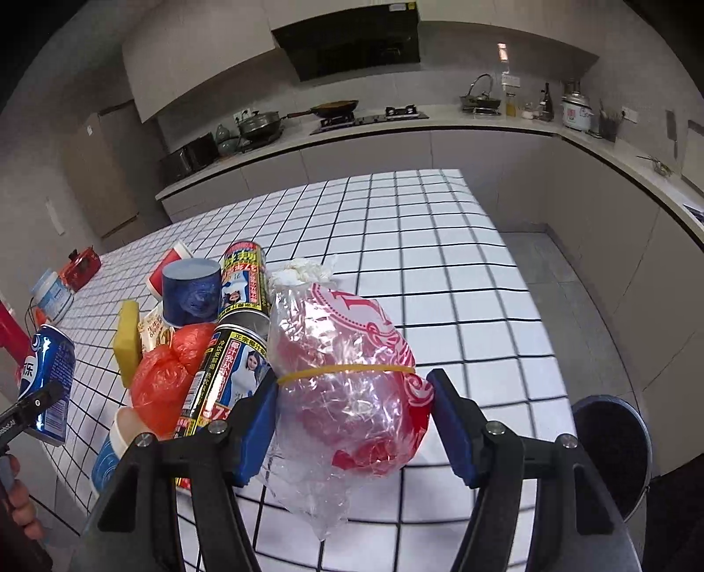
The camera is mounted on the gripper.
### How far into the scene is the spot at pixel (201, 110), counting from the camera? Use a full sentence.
The range from the camera to the spot at pixel (201, 110) is 1.6 meters.

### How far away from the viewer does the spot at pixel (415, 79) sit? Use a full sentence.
The spot at pixel (415, 79) lies at roughly 1.4 meters from the camera.

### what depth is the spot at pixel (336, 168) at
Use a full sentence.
The range from the camera to the spot at pixel (336, 168) is 1.5 meters.

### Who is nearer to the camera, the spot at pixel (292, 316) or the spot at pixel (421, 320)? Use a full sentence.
Comparing how far the spot at pixel (292, 316) and the spot at pixel (421, 320) are from the camera, the nearer is the spot at pixel (292, 316).

